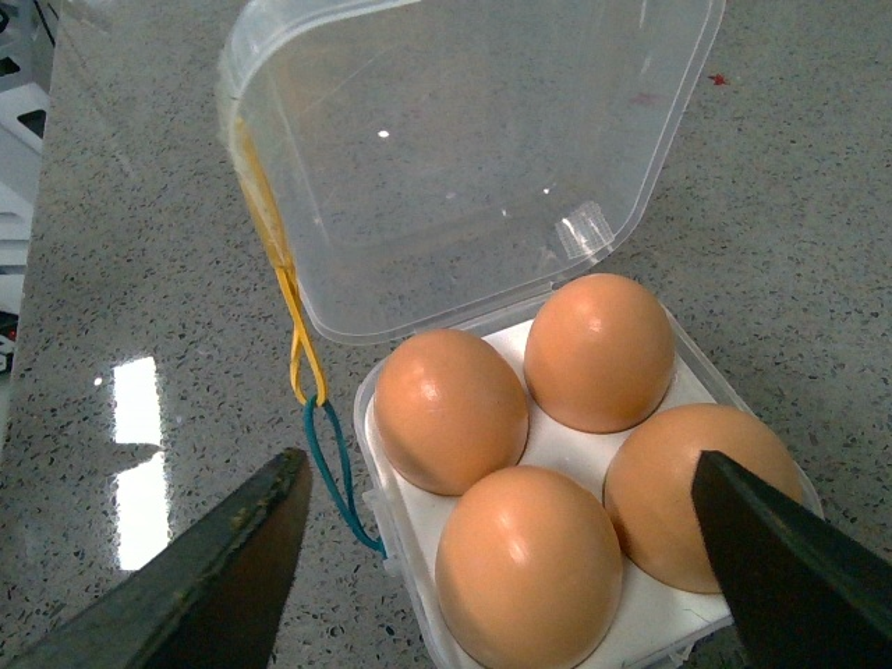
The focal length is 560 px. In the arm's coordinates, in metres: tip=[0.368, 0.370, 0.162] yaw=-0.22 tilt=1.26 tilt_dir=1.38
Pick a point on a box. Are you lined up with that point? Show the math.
Box: pixel (565, 445)
Going straight down, the gripper lands at: (492, 512)
Error right in the picture ≈ 0.021 m
Error up in the picture ≈ 0.030 m
Picture right, in the arm's axes = (cos(yaw), sin(yaw)) = (cos(-0.22), sin(-0.22)) = (0.976, -0.218)
Picture up, in the arm's axes = (-sin(yaw), cos(yaw)) = (0.218, 0.976)
Move = error right × picture right + error up × picture up = 0.021 × (0.976, -0.218) + 0.030 × (0.218, 0.976) = (0.027, 0.025) m
Target = tip + move = (0.368, 0.370) + (0.027, 0.025) = (0.395, 0.395) m
Distance to move = √(0.027² + 0.025²) = 0.037 m
Lined up (within 0.02 m)? 0.037 ≥ 0.02, so no
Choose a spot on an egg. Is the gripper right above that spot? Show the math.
Egg: pixel (528, 565)
Going straight down, the gripper lands at: (492, 512)
Error right in the picture ≈ 0.007 m
Error up in the picture ≈ -0.010 m
Picture right, in the arm's axes = (cos(yaw), sin(yaw)) = (cos(-0.22), sin(-0.22)) = (0.976, -0.218)
Picture up, in the arm's axes = (-sin(yaw), cos(yaw)) = (0.218, 0.976)
Move = error right × picture right + error up × picture up = 0.007 × (0.976, -0.218) + (-0.010) × (0.218, 0.976) = (0.005, -0.011) m
Target = tip + move = (0.368, 0.370) + (0.005, -0.011) = (0.373, 0.359) m
Distance to move = √(0.005² + (-0.011)²) = 0.012 m
Lined up (within 0.02 m)? 0.012 < 0.02, so yes
